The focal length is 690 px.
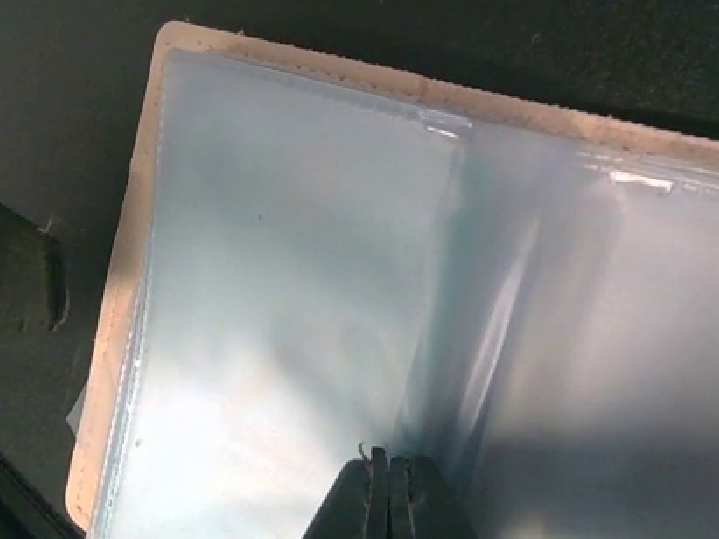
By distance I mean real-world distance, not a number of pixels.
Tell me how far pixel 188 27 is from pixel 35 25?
0.198 ft

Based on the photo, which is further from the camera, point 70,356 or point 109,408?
point 70,356

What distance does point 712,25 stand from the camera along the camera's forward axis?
3.04 inches

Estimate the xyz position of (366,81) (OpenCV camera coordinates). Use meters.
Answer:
(0.001, -0.028, 0.102)

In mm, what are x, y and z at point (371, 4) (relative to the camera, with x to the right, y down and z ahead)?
(2, -41, 106)

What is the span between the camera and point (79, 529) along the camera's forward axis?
0.156m

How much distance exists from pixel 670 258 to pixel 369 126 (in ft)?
0.141

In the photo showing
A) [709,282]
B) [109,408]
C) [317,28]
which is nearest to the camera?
[709,282]

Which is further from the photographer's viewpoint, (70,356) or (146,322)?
(70,356)

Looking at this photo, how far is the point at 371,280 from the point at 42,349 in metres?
0.106

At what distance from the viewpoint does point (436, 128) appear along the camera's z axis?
0.088 metres

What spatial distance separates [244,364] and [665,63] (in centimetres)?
7.4

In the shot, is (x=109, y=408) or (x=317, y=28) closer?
(x=317, y=28)

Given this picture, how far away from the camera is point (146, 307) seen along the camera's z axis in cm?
12.5

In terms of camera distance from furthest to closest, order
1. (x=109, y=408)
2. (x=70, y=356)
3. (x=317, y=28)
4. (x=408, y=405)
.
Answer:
(x=70, y=356) → (x=109, y=408) → (x=317, y=28) → (x=408, y=405)

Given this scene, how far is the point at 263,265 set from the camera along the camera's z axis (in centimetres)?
10.7

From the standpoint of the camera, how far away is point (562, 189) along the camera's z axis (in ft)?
0.257

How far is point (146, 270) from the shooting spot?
12.6 centimetres

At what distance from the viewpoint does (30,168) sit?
168 mm

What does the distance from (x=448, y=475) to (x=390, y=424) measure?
0.010 m

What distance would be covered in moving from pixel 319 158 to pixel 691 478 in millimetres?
63

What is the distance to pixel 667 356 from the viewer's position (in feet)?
0.237

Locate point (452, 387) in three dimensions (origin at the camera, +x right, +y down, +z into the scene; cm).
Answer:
(1.2, 1.5, 8.7)
